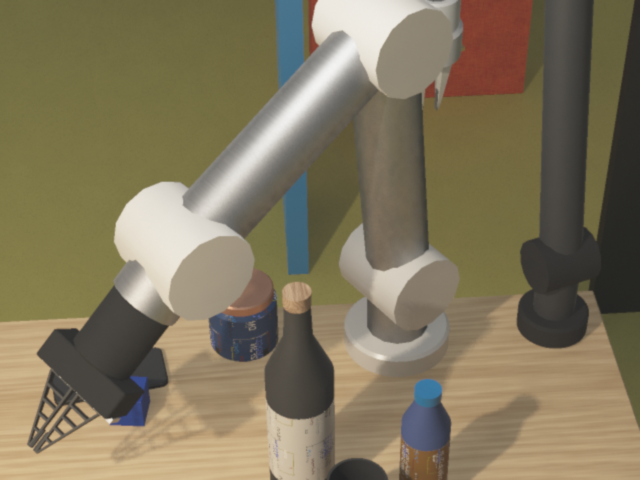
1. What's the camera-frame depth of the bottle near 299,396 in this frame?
About 1.39 m.
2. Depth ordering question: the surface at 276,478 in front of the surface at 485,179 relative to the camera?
yes
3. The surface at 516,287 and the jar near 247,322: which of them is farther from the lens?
The surface at 516,287 is deeper.
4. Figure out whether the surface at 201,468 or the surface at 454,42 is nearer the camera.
The surface at 201,468.
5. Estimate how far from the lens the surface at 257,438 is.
About 1.59 m.
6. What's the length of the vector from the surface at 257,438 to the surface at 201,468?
It's about 0.08 m.
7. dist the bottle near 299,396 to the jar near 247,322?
It comes to 0.27 m.
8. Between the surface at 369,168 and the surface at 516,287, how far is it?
Around 1.49 m.
